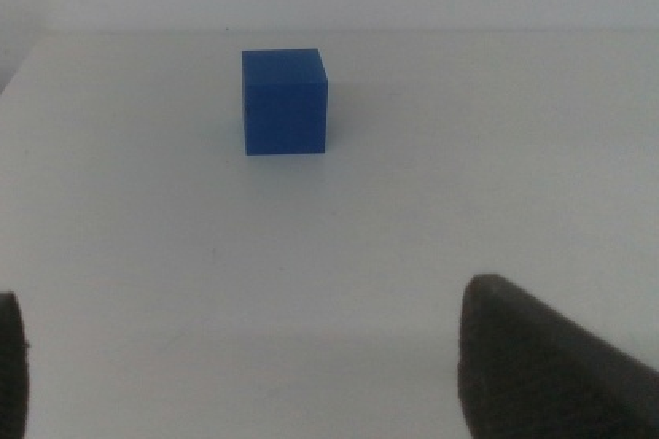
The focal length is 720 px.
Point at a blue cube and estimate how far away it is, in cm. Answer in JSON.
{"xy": [284, 72], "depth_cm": 43.8}
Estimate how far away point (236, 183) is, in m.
0.435
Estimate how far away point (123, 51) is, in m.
0.616
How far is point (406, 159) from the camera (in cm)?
45.0
